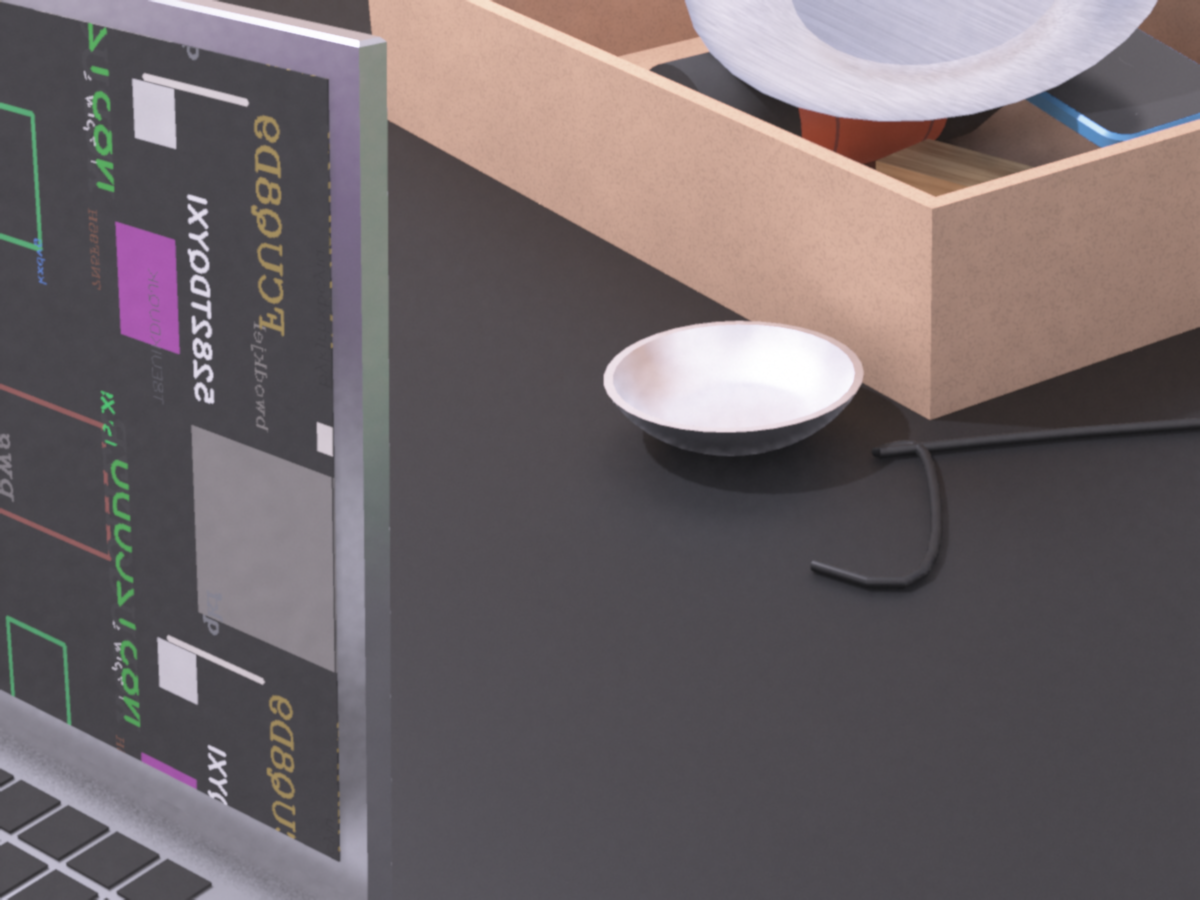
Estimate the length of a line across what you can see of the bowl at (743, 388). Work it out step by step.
Actual size ≈ 8.2 cm
Edges: (606, 388), (857, 388)
Apparent size = 857 - 606 = 251 px
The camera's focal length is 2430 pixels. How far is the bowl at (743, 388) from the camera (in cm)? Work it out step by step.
Depth = focal length * actual size / apparent size = 2430 * 8.2 / 251 = 79.4 cm
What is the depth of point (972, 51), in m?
0.950
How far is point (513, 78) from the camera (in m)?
0.994
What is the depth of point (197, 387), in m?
0.559
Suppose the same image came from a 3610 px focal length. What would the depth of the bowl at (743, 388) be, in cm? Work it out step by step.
Depth = focal length * actual size / apparent size = 3610 * 8.2 / 251 = 117.9 cm
